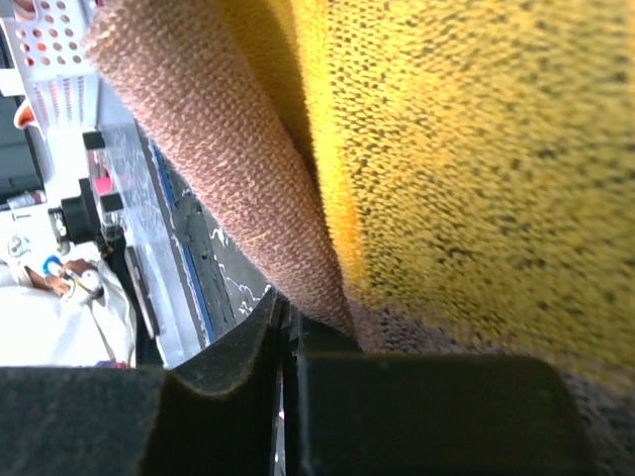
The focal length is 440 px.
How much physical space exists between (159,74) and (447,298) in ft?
0.21

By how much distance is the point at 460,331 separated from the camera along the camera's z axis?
0.244 feet

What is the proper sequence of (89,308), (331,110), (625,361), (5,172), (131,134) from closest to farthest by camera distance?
(625,361), (331,110), (131,134), (89,308), (5,172)

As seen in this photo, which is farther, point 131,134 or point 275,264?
point 131,134

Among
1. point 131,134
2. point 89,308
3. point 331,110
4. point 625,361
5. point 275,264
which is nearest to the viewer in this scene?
point 625,361

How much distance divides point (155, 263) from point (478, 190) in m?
0.52

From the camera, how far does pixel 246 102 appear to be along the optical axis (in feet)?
0.28

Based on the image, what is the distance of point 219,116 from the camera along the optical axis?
0.08 m

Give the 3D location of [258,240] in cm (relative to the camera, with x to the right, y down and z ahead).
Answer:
(-1.3, 0.0, 9.5)

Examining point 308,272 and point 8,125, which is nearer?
point 308,272

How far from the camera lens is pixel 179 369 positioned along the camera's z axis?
7.7 cm

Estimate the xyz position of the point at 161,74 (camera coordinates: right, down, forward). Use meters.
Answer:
(-0.028, -0.030, 0.079)

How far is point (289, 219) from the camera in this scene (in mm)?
92

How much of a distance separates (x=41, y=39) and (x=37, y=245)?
0.64 meters

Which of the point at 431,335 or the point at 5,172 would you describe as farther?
the point at 5,172

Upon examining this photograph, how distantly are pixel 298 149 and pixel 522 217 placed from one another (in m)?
0.05

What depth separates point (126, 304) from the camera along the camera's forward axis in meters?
0.94

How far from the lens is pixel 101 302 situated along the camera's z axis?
0.93 meters

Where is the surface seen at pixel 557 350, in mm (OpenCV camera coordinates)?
(33, 16, 61)

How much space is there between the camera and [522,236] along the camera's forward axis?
6.1cm

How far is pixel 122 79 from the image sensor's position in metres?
0.08

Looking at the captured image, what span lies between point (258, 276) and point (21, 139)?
234.4 centimetres

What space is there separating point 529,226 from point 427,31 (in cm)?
3.2
